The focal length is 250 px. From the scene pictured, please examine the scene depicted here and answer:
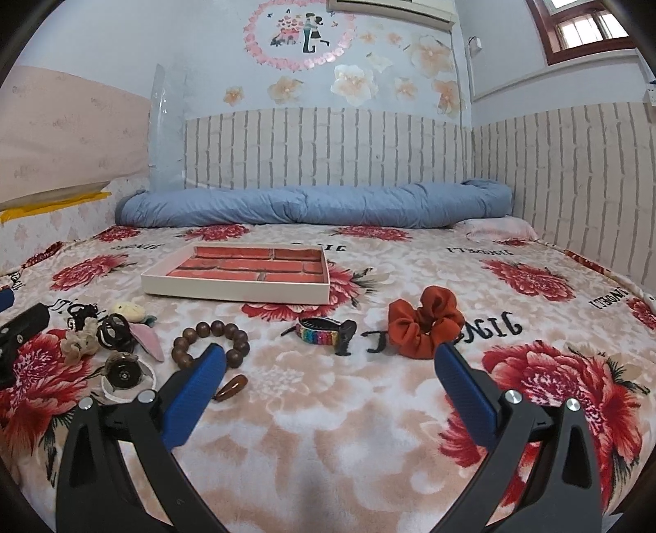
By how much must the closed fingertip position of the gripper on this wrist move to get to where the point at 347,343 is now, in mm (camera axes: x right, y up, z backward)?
(21, -50, -154)

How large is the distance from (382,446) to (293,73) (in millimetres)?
1628

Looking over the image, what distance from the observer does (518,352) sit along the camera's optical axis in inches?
9.24

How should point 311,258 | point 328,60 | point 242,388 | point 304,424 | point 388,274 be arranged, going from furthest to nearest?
point 328,60 → point 311,258 → point 388,274 → point 242,388 → point 304,424

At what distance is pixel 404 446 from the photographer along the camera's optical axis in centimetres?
14.4

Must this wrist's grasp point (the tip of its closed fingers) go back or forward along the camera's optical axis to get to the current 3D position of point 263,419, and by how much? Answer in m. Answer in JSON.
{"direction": "forward", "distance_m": 0.036}

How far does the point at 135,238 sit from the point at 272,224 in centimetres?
60.1

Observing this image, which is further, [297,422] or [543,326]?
[543,326]

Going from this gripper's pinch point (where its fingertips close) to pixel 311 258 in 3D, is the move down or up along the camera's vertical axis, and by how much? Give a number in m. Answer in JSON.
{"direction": "up", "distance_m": 0.060}

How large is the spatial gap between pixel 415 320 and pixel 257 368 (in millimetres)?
181

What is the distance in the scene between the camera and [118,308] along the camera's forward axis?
0.230 metres

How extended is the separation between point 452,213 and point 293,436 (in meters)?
1.051

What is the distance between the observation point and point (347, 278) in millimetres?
493

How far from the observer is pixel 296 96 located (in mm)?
1193

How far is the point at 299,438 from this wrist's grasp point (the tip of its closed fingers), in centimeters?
9.1

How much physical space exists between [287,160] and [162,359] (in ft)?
4.302

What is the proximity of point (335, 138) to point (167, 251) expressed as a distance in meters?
1.087

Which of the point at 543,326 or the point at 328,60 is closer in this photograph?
the point at 543,326

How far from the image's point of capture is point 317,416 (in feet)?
0.571

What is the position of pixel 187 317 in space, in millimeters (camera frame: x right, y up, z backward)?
(-204, -70, -319)

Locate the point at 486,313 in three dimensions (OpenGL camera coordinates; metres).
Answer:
(0.250, -0.070, -0.339)

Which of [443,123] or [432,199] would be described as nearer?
[432,199]

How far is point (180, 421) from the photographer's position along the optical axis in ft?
0.203

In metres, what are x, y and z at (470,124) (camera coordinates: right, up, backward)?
(0.923, 0.942, -1.253)

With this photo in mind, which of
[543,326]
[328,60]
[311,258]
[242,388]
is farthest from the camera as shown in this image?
[328,60]

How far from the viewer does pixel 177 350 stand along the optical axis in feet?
0.745

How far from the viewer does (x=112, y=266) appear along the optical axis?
472 mm
